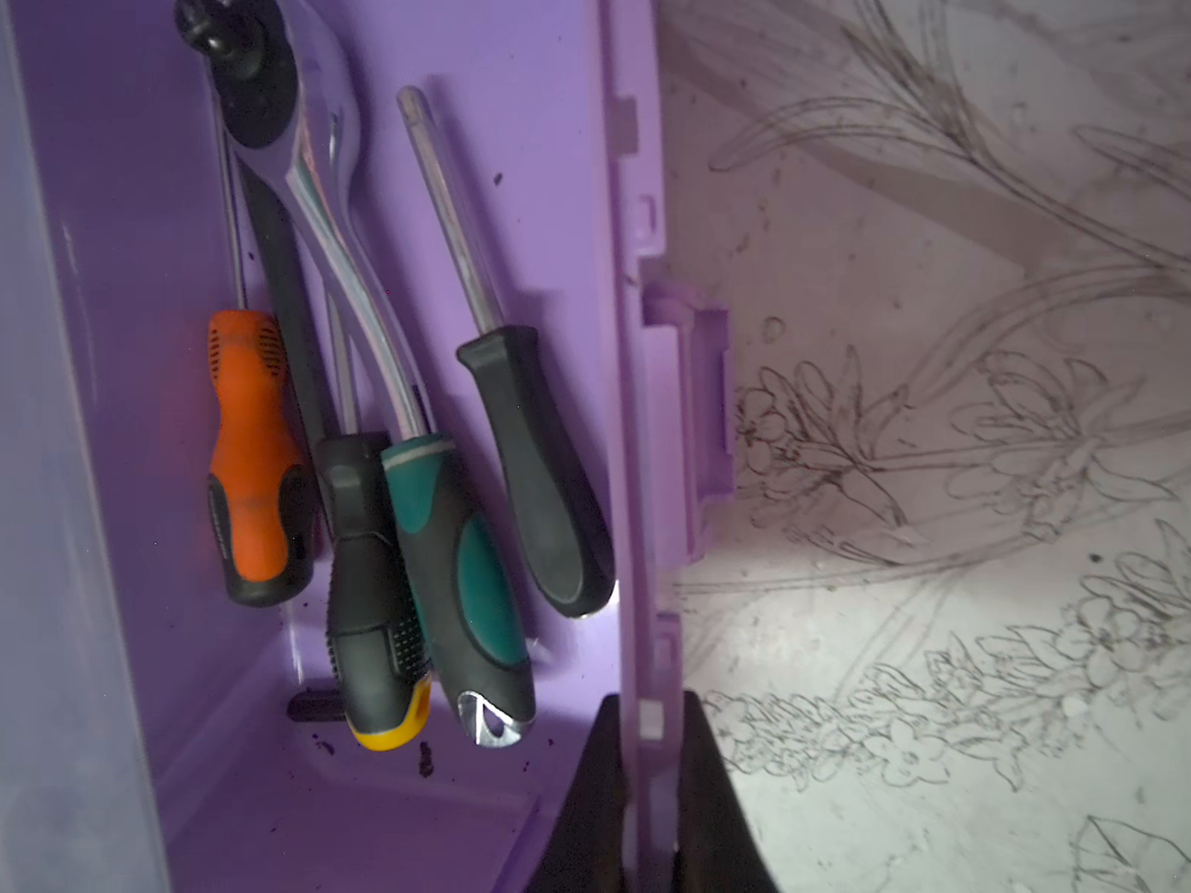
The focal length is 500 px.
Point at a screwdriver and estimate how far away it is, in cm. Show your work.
Position in the image: (563, 531)
Endpoints: (461, 362), (537, 337)
Size in the image = sqrt((537 - 461)**2 + (362 - 337)**2) = 80 px
Real size ~ 2.0 cm
Depth = focal length * real size / size in the image = 500 * 2.0 / 80 = 12.5 cm
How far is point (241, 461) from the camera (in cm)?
14.0
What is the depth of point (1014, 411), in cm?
12.5
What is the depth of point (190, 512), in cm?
14.0
